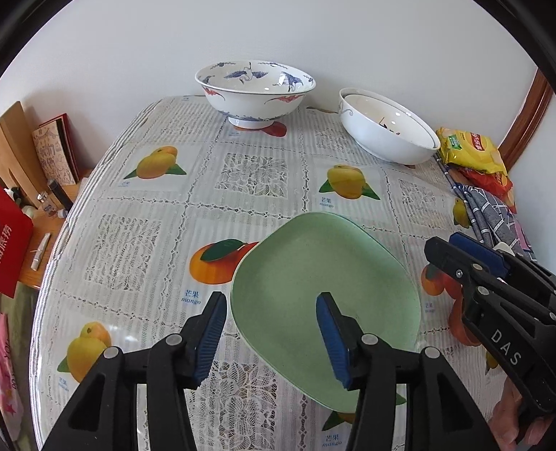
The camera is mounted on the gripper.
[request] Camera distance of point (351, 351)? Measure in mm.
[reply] roughly 67 mm
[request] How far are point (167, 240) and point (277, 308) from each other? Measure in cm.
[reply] roughly 12.5 cm
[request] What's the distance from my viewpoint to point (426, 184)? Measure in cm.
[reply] roughly 31.8 cm
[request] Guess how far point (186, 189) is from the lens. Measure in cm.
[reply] roughly 23.3 cm
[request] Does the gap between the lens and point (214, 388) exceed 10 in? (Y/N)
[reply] N
